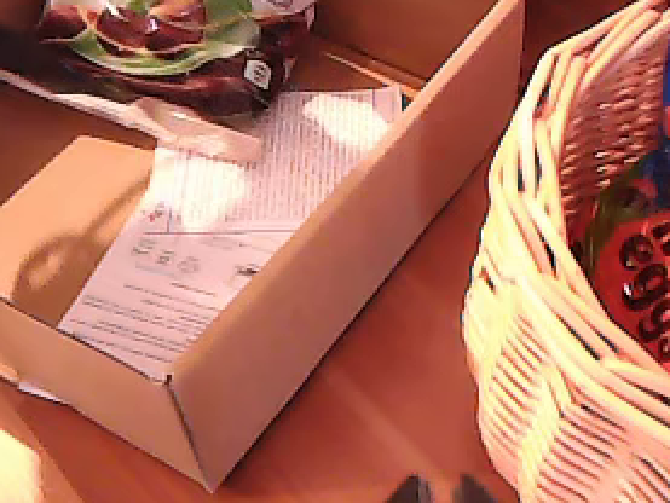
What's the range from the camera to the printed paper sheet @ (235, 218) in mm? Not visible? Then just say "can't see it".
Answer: roughly 433 millimeters
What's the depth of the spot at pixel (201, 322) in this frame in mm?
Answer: roughly 406 millimeters
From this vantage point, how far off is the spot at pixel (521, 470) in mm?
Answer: roughly 306 millimeters
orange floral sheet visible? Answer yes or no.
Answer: no
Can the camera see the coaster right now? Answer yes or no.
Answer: no
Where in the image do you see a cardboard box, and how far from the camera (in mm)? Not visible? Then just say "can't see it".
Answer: (286, 313), 345 millimeters
